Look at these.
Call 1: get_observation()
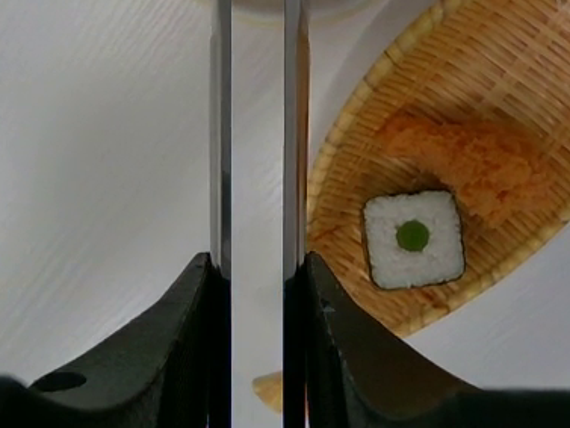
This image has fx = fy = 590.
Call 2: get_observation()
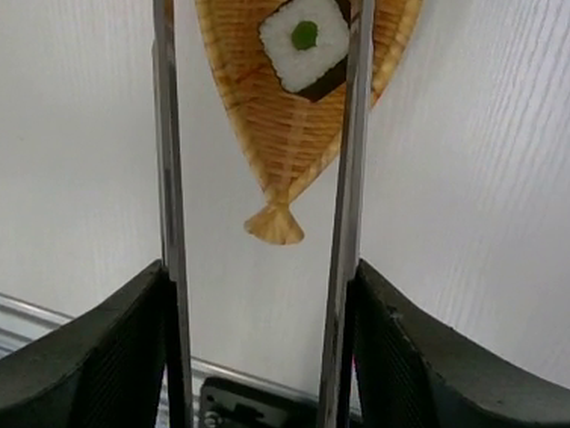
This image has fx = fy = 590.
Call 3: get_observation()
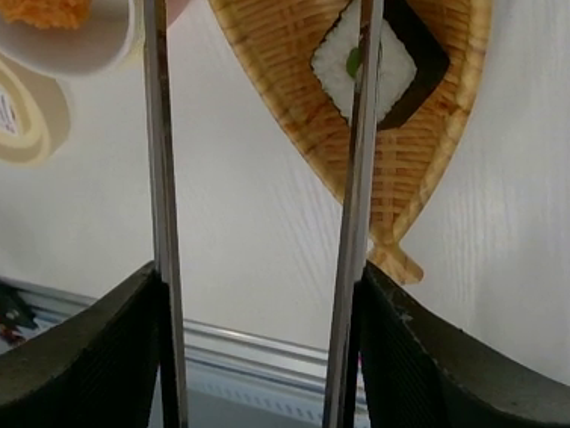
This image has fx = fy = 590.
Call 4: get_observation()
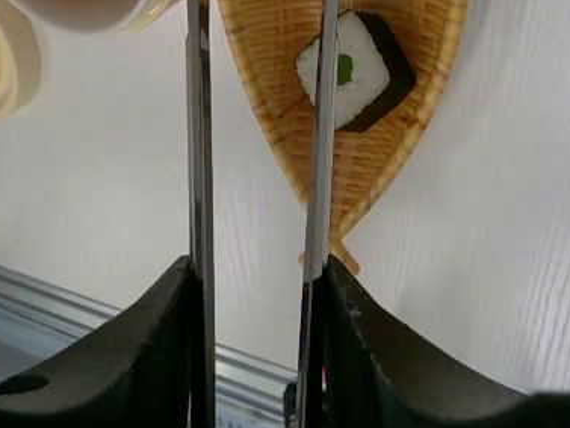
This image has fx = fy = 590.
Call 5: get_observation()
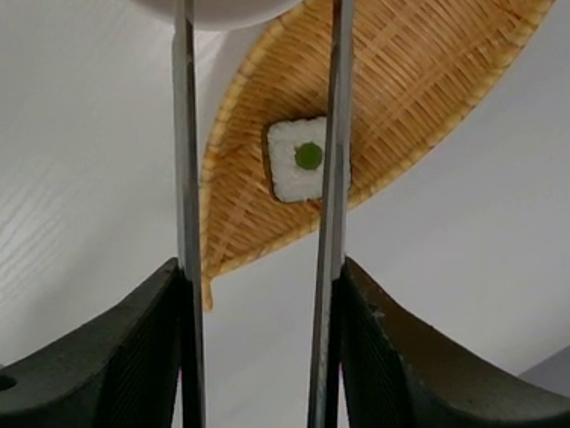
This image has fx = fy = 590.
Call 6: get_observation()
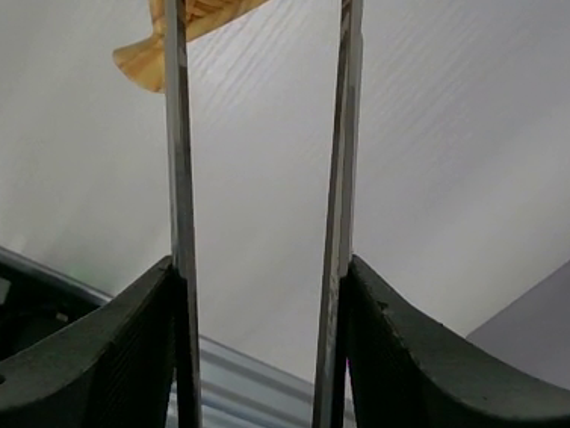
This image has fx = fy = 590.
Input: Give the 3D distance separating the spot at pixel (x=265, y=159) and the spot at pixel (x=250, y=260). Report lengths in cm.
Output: Best guess: 7.9 cm.
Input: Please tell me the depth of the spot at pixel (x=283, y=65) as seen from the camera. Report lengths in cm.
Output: Estimated at 29.7 cm.
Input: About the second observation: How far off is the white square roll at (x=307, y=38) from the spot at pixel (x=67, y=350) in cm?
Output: ~20.8 cm
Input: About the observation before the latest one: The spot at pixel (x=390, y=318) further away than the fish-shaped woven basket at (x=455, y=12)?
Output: No.
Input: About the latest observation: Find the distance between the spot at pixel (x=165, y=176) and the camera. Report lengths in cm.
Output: Estimated at 33.6 cm.
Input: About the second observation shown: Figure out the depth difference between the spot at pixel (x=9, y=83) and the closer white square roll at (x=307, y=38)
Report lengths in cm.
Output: That's about 10.2 cm.
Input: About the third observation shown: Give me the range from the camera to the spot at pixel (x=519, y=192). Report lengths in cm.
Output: About 28.0 cm from the camera.
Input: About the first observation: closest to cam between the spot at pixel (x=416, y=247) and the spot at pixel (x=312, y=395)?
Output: The spot at pixel (x=312, y=395), I think.
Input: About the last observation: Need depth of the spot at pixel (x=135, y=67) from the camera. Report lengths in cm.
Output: Close to 23.3 cm.
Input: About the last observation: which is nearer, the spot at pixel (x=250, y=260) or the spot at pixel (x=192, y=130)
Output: Going with the spot at pixel (x=192, y=130).
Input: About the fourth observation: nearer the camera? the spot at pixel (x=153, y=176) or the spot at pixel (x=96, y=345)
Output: Closer: the spot at pixel (x=96, y=345)
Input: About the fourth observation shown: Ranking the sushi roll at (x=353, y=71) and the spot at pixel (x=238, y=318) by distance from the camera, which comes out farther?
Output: Probably the spot at pixel (x=238, y=318).
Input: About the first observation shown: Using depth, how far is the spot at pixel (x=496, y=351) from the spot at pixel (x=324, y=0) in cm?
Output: 21.1 cm
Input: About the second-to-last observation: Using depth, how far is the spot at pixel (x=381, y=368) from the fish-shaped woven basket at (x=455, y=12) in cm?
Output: Estimated: 23.8 cm.
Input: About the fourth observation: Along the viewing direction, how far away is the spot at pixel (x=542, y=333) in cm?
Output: The spot at pixel (x=542, y=333) sits about 34.3 cm away.
